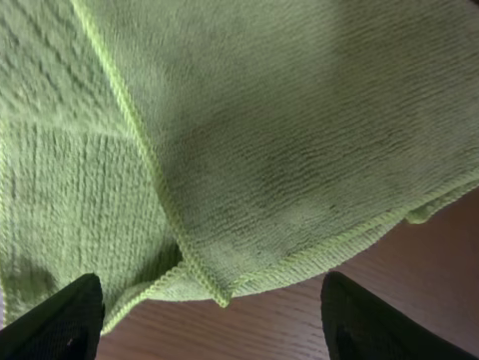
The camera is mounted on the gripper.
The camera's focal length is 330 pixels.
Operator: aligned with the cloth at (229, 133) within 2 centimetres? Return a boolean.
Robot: false
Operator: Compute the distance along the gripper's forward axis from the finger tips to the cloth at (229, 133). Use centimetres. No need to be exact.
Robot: 6 centimetres
